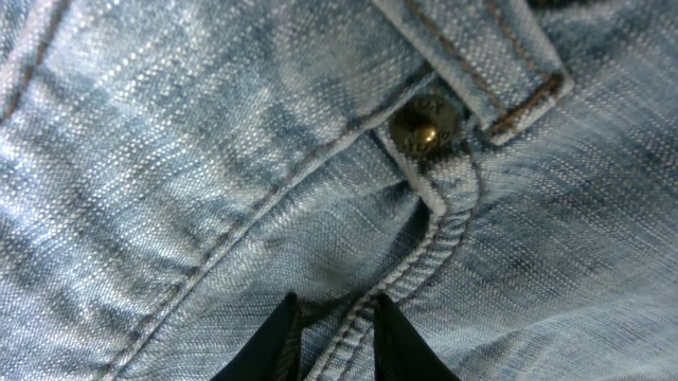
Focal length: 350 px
<question>Is the spot at (235, 216) out past 4 cm from the camera? Reply YES or NO.</question>
<answer>YES</answer>
<question>What is the distance between the camera and the spot at (178, 206)?</question>
<answer>around 8.0 cm</answer>
<question>what is distance of the spot at (66, 193) to the camera</question>
<answer>around 7.6 cm</answer>
<question>How far off is the spot at (297, 176) from whoever took this picture?</question>
<answer>around 7.7 cm</answer>
<question>Roughly how far is the spot at (230, 197) from the spot at (66, 193) in the actual scene?</question>
<answer>around 3.6 cm</answer>
<question>please estimate depth for the spot at (358, 298)</question>
<answer>around 9.7 cm</answer>
<question>How much distance separates the camera from the spot at (287, 213)?</question>
<answer>around 8.1 cm</answer>
